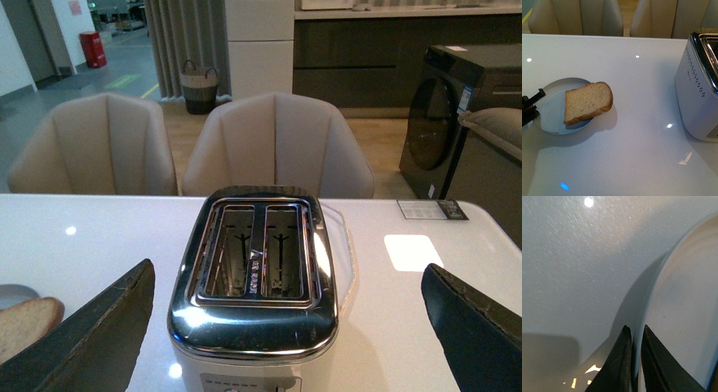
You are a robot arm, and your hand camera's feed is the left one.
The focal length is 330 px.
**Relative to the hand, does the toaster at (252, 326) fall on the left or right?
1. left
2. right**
1

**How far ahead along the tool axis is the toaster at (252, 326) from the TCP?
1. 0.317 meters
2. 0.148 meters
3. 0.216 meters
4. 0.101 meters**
4

